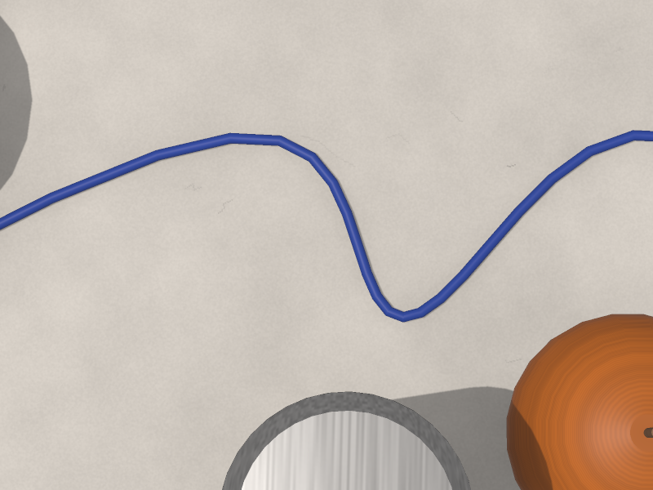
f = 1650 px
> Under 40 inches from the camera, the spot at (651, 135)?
Yes
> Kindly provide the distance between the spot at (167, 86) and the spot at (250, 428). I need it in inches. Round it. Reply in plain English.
The 3D distance between the spot at (167, 86) and the spot at (250, 428) comes to 4 inches.
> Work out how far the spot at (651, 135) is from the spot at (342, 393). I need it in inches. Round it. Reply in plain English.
Straight-line distance, the spot at (651, 135) to the spot at (342, 393): 7 inches.
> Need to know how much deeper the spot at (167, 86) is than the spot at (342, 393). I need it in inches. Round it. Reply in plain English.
Seen from the camera, the spot at (167, 86) lies further off than the spot at (342, 393) by about 6 inches.
